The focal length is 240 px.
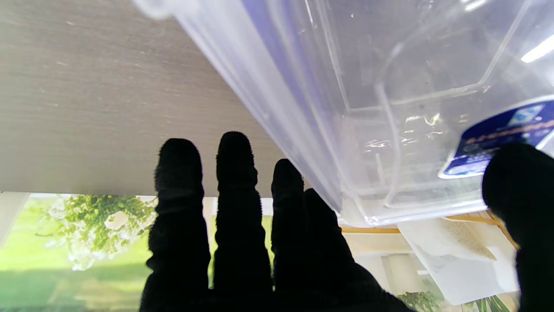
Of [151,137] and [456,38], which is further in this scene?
[151,137]

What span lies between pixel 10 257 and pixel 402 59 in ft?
1.766

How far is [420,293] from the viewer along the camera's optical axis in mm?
438

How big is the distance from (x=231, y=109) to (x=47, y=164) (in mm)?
247

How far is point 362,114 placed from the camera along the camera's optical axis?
0.520 feet

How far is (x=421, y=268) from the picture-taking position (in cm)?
46.7

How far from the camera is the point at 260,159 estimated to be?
0.931ft

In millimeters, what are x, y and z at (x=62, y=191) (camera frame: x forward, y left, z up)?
(358, 338, -58)

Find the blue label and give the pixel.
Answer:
(497, 138)

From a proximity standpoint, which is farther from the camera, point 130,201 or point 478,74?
point 130,201

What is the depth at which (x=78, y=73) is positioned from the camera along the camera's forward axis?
149 millimetres

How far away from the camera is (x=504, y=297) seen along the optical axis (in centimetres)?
46.1

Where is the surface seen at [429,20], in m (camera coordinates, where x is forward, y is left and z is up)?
(0.112, -0.070, 0.064)

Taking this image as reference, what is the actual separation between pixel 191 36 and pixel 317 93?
0.259 ft

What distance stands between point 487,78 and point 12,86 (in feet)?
0.996

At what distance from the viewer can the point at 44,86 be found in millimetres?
158

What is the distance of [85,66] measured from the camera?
0.144 m

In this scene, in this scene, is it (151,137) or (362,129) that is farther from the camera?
(151,137)
